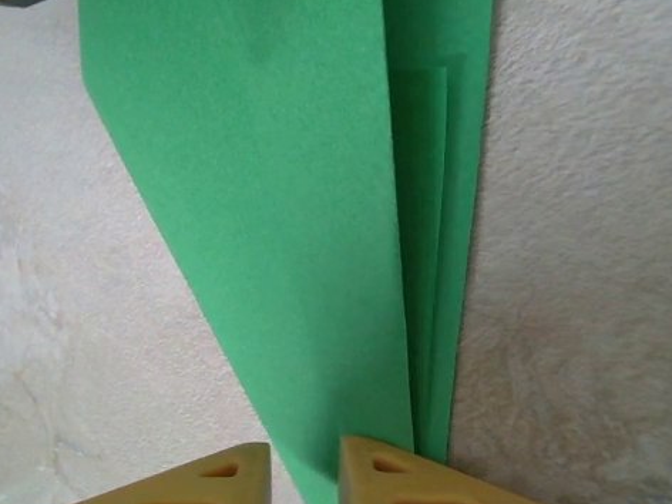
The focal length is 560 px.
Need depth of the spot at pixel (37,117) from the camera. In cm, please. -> 14.7 centimetres
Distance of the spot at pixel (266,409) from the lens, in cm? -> 10.7 centimetres
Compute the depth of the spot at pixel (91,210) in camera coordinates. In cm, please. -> 13.7 centimetres
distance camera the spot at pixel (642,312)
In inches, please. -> 2.5 inches
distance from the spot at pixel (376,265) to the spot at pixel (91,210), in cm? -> 8.7 centimetres
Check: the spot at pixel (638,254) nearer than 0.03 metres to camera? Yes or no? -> no
